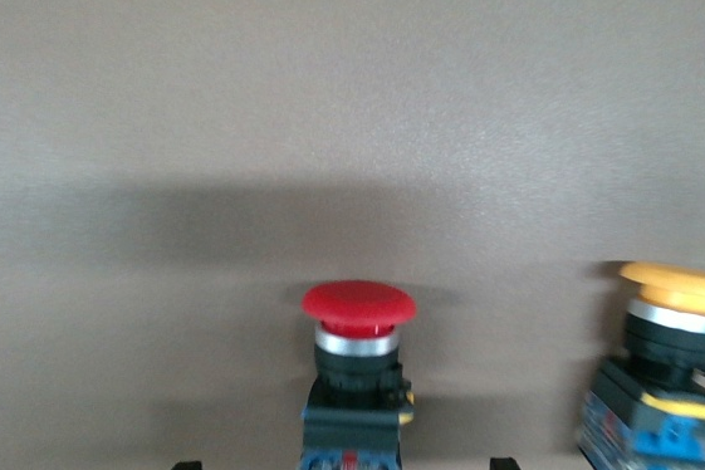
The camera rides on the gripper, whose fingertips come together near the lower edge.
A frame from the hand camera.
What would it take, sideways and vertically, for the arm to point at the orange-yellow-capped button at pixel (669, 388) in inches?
4.1 right / 1.2 up
